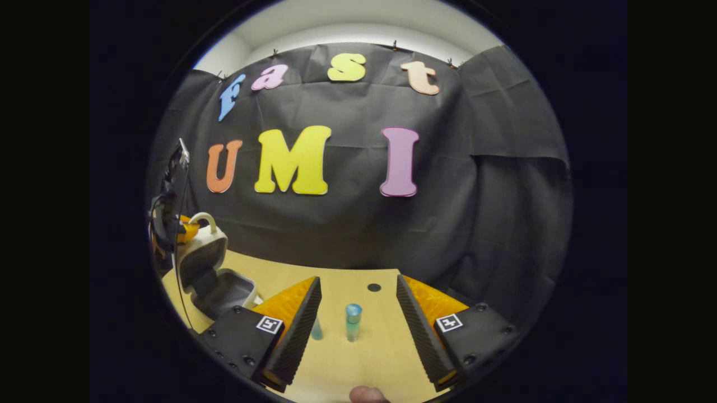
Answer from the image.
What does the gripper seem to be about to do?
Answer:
It seems to be getting ready to pick up the small bluish-green container standing on the table, though that isn't certain.
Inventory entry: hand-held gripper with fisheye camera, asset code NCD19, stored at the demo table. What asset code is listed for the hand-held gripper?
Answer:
The listed asset code is NCD19.
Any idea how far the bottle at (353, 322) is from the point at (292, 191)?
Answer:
around 63 centimeters
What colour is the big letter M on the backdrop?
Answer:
The letter M is yellow.
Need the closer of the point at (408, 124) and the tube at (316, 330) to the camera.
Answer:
the tube at (316, 330)
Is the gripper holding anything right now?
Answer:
No, its jaws are open and nothing is gripped between them.
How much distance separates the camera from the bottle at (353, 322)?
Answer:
around 34 centimeters
